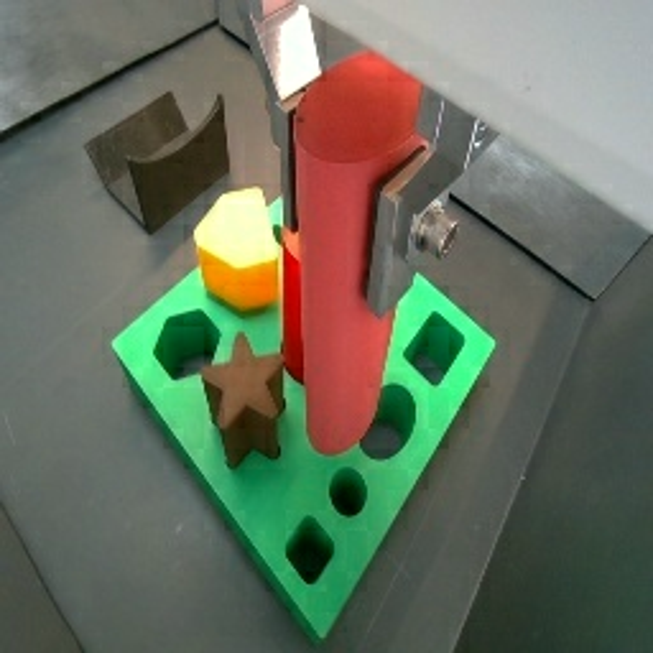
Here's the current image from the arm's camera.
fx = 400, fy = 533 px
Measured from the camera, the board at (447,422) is 30.9 cm away.
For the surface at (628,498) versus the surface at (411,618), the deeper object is the surface at (411,618).
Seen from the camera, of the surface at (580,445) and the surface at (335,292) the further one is the surface at (580,445).
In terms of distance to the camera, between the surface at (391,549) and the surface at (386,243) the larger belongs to the surface at (391,549).
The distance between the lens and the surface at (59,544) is 29.6 cm.
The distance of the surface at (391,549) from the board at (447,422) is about 8.7 cm.
